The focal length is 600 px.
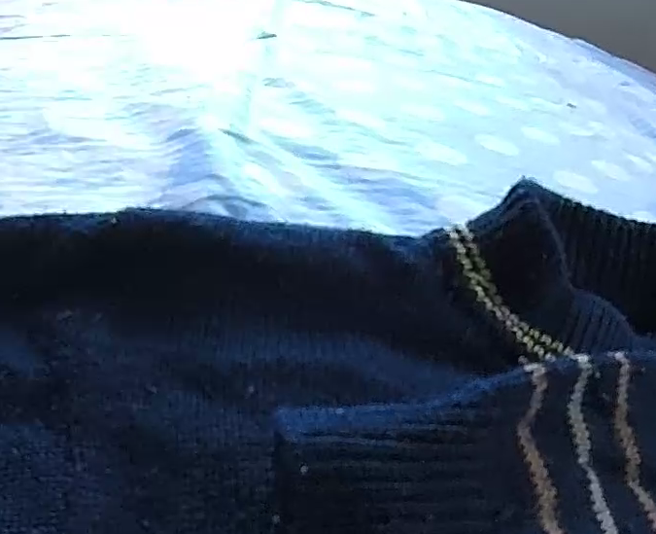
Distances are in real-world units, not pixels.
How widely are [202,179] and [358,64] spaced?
0.261 metres

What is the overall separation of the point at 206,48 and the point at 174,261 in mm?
317

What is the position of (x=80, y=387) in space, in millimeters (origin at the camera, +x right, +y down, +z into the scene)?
(-63, 28, 140)

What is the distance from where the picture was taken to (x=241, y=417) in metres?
0.140

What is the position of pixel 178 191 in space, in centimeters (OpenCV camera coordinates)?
(-6.0, -3.3, 24.0)

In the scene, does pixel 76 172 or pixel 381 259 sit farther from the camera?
pixel 76 172

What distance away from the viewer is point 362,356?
0.556ft

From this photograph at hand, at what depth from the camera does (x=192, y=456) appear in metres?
0.128

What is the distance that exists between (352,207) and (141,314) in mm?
118

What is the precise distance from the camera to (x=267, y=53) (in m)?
0.444

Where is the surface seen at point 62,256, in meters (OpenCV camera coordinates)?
(-0.079, -0.007, 0.168)

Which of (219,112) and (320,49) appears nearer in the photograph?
(219,112)

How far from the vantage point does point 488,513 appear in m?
0.116

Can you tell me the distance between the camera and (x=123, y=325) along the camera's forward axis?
160 millimetres

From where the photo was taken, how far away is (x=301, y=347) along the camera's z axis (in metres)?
0.166

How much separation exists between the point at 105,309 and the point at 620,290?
180mm

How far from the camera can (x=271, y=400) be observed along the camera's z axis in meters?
0.147

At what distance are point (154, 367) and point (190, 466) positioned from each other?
33 mm

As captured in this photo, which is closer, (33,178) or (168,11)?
(33,178)

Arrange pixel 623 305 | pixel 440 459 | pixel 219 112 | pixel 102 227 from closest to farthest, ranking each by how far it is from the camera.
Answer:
pixel 440 459 → pixel 102 227 → pixel 623 305 → pixel 219 112

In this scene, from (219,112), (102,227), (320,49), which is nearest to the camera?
(102,227)

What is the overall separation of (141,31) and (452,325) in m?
0.408

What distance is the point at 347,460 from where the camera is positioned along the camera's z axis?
11.6cm
